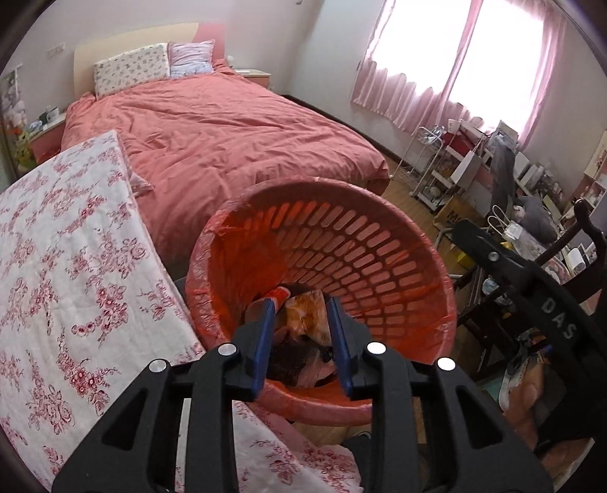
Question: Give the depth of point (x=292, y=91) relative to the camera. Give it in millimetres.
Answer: 2638 millimetres.

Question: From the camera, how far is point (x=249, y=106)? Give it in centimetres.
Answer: 109.0 centimetres.

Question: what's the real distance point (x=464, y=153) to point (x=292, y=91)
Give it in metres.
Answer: 2.343 metres.

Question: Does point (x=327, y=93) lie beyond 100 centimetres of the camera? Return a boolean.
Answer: True

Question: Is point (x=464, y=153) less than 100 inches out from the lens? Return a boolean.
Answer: True

